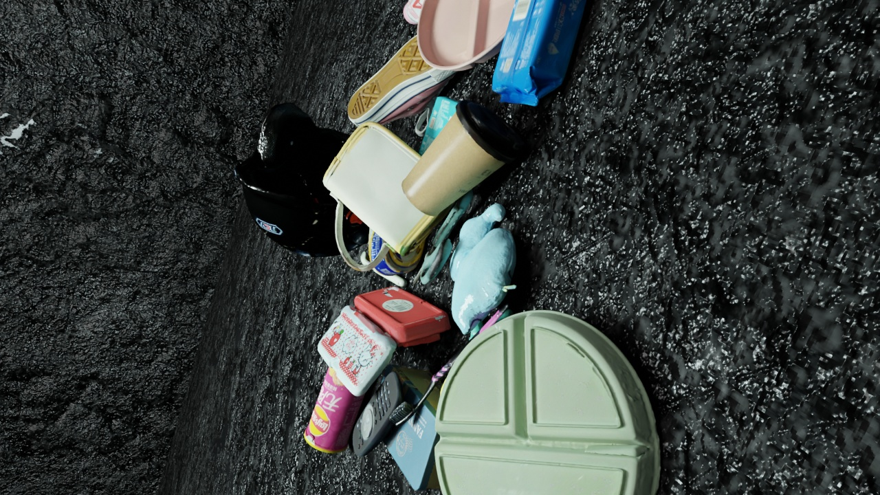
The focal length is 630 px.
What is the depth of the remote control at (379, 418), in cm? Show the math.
Opposite edges: (400, 380), (355, 455)
True size across the view ≈ 10.3 cm
Size in pixels = √((400 − 355)² + (455 − 380)²) = 87 px
Depth = focal length × true size / size in pixels = 630 × 10.3 / 87 = 74.6 cm
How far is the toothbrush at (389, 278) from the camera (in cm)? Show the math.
Opposite edges: (360, 255), (405, 287)
True size across the view ≈ 8.9 cm
Size in pixels = √((405 − 360)² + (287 − 255)²) = 55 px
Depth = focal length × true size / size in pixels = 630 × 8.9 / 55 = 101.9 cm
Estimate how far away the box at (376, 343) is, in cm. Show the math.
Opposite edges: (343, 384), (444, 311)
True size across the view ≈ 16.5 cm
Size in pixels = √((444 − 343)² + (384 − 311)²) = 125 px
Depth = focal length × true size / size in pixels = 630 × 16.5 / 125 = 83.2 cm
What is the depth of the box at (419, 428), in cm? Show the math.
Opposite edges: (415, 369), (412, 488)
True size across the view ≈ 13.9 cm
Size in pixels = √((415 − 412)² + (488 − 369)²) = 119 px
Depth = focal length × true size / size in pixels = 630 × 13.9 / 119 = 73.6 cm
